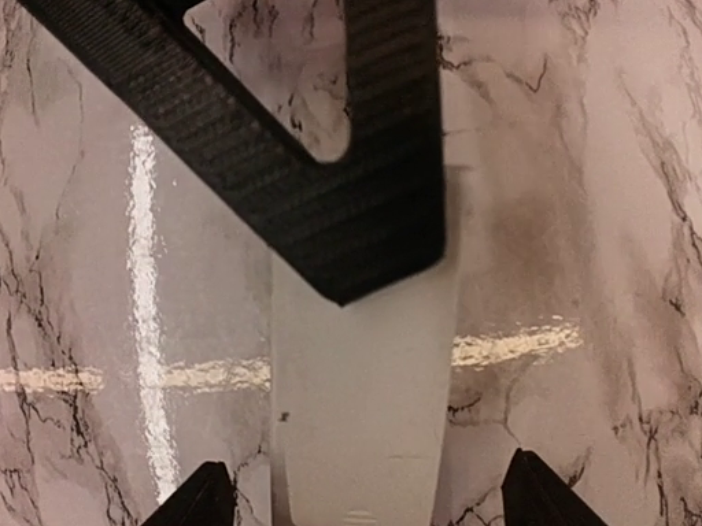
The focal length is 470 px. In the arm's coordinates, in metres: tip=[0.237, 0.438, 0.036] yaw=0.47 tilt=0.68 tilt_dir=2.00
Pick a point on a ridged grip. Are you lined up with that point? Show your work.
Ridged grip: pixel (361, 521)
Spot straight below the gripper: (370, 482)
Gap right in the image: about -0.003 m
Gap up in the image: about 0.001 m
Image right, in the arm's axes = (cos(yaw), sin(yaw)) = (cos(0.47), sin(0.47)) = (0.892, 0.453)
Image up, in the arm's axes = (-sin(yaw), cos(yaw)) = (-0.453, 0.892)
Move = gap right * image right + gap up * image up = -0.003 * (0.892, 0.453) + 0.001 * (-0.453, 0.892) = (-0.003, 0.000) m
Goal = tip + move = (0.237, 0.438) + (-0.003, 0.000) = (0.234, 0.438) m
Distance to move = sqrt((-0.003)^2 + 0.000^2) = 0.003 m
Lined up (within 0.02 m)? 0.003 < 0.02, so yes
